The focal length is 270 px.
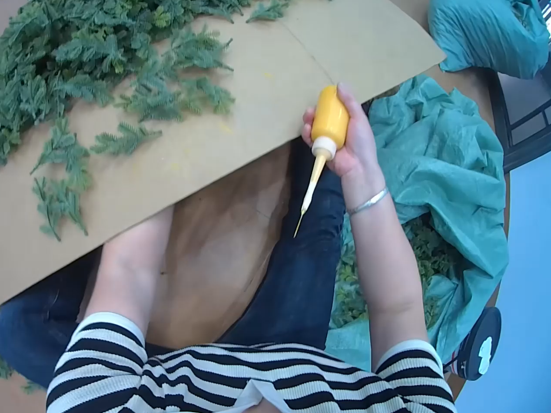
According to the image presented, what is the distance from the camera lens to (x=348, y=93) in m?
0.32

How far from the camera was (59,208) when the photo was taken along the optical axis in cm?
25.4

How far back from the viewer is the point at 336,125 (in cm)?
32.7

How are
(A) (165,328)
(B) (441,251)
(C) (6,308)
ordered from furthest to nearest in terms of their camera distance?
(B) (441,251)
(A) (165,328)
(C) (6,308)

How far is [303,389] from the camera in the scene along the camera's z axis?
0.23 m

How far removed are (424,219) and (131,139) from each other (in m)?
0.73

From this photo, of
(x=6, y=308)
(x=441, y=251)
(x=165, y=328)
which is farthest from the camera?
(x=441, y=251)

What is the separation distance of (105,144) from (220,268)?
37.5 cm

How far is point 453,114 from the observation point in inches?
24.28

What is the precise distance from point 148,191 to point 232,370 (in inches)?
9.47

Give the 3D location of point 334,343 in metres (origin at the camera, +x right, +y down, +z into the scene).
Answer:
(0.153, 0.314, 0.559)

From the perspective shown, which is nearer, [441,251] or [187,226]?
[187,226]

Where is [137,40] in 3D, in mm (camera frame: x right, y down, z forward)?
(-179, -237, 285)

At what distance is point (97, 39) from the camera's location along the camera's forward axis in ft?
0.78

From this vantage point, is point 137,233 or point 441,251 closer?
point 137,233

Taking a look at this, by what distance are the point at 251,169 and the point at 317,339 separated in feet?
1.32

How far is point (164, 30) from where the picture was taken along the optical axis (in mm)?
325

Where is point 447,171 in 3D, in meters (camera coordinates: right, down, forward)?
(0.417, -0.076, 0.534)

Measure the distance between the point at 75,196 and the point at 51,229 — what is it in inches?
2.43

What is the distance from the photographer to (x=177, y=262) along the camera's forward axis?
21.50 inches

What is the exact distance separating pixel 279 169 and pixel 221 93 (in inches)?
13.56

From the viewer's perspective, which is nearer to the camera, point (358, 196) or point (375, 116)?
point (358, 196)

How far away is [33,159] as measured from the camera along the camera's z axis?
267mm
